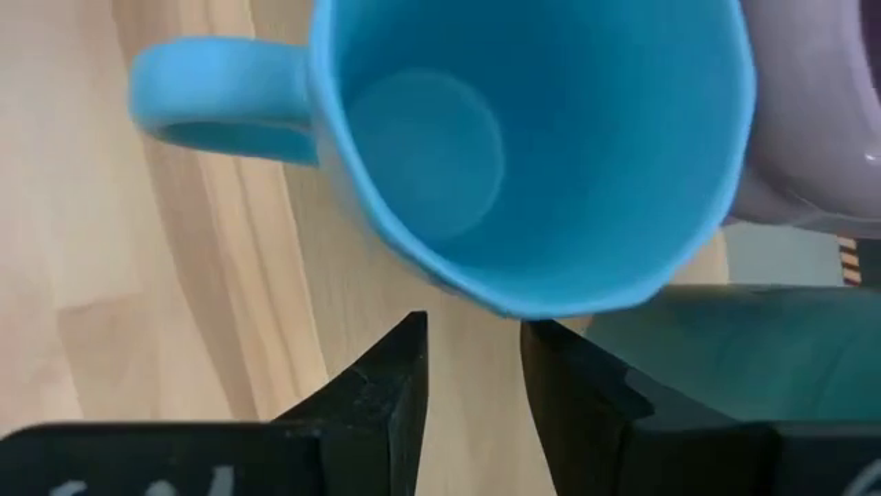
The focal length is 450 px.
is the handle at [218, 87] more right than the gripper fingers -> no
